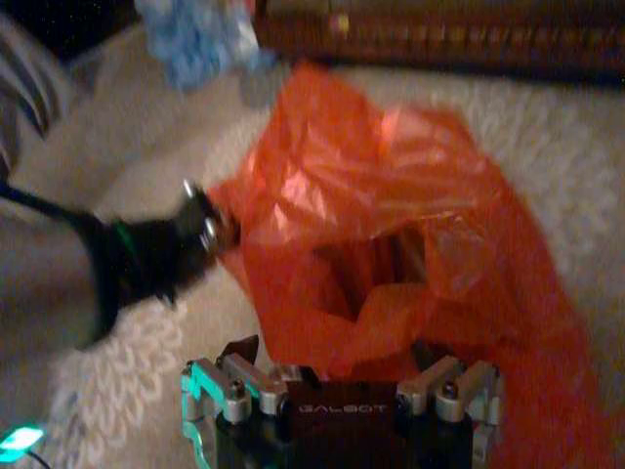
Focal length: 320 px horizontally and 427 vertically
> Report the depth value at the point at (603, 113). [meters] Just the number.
0.608
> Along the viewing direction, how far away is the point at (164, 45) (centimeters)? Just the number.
110.4
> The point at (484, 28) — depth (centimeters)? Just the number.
63.8
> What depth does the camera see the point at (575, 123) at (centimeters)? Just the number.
61.7
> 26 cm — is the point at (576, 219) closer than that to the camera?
no
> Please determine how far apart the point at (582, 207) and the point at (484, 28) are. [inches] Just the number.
12.5
